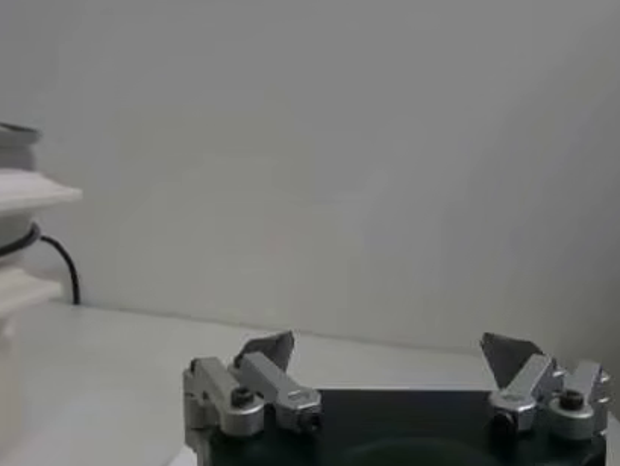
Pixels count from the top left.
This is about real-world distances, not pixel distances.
Give an estimate of the distance between the spot at pixel x=394, y=316 and the spot at pixel x=367, y=447. Tell me briefly.

Just about 51.4 centimetres.

How far does the camera sit from the spot at pixel x=379, y=434? Tell me briefly.

The camera is 14.0 centimetres from the spot at pixel x=379, y=434.

Assess if the spot at pixel x=602, y=355 is at a larger distance from the camera than the spot at pixel x=367, y=447.

yes

Q: distance between the spot at pixel x=226, y=182 and the spot at pixel x=602, y=355? Tell me briefly.

Estimated: 53.9 centimetres.

Depth of the spot at pixel x=394, y=316 from the viewer? Tell me briefly.

63.7 centimetres or so.

Tell me the distance from the viewpoint to the spot at pixel x=205, y=234. Tell me briefly.

Approximately 64.1 centimetres.

Could you estimate how far the spot at pixel x=226, y=182 is from the camera? Tell me briefly.

Roughly 62.5 centimetres from the viewpoint.

Estimate the real-world distance between the spot at pixel x=594, y=305 and the spot at pixel x=379, y=434. Tell me briefly.

Somewhere around 58.7 centimetres.

